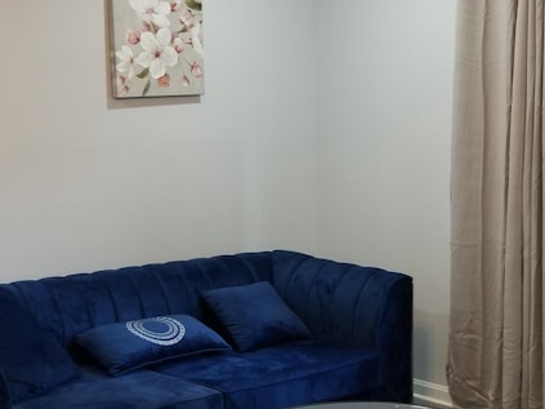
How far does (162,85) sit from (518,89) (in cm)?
149

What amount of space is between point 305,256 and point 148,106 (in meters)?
0.96

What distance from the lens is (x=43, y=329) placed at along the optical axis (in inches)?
162

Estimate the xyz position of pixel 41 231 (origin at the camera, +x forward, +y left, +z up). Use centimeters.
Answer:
(459, 93, -11)

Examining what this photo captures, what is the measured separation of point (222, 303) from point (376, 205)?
1.00 m

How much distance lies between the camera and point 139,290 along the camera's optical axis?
4.61 meters

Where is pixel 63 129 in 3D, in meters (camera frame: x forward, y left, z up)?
(4.63, 0.85, 0.30)

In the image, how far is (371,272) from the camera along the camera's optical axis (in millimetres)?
4706

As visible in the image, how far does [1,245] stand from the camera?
14.7 ft

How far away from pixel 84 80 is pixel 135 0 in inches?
16.0

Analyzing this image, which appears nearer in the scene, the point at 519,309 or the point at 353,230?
the point at 519,309

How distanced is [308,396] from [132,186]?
1230 mm

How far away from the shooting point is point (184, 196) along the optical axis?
199 inches

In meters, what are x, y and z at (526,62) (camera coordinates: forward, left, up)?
(4.44, -0.99, 0.55)

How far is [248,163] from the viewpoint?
526 centimetres

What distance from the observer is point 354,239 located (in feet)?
17.7

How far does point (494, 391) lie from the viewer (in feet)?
15.4

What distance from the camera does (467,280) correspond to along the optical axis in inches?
186

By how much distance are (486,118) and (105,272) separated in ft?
5.48
